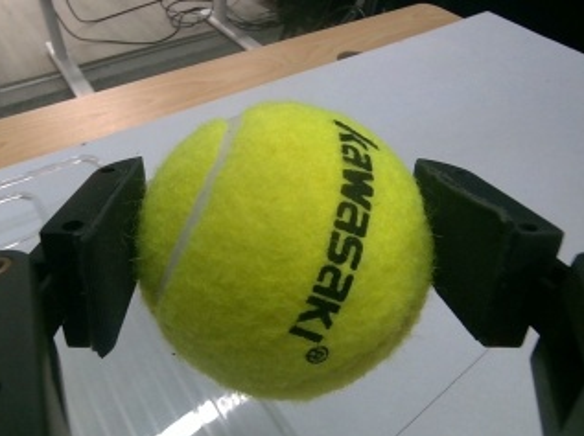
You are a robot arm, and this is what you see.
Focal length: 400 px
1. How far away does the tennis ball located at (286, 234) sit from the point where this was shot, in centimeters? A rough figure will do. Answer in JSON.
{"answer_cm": 7}
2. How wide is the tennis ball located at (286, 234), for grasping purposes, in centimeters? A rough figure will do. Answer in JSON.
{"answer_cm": 7}
